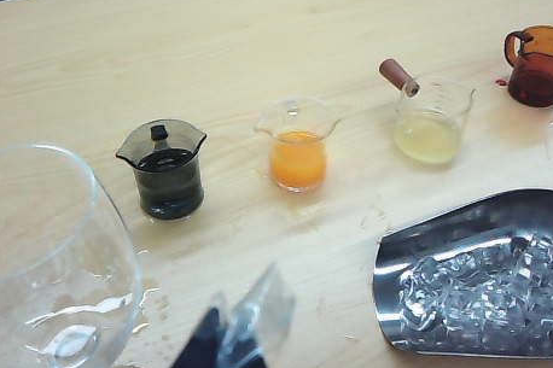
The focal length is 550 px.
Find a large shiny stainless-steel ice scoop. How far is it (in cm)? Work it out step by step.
Pixel: (531, 272)
Edge pixels: (513, 191), (513, 356)
Size in pixels = 356 - 191 = 165 px
Physical size ≈ 11.5 cm
Distance from the camera = focal length × physical size / size in pixels = 550 × 11.5 / 165 = 38.3 cm
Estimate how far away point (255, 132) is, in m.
0.518
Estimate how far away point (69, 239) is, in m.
0.187
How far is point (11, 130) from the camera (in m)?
0.520
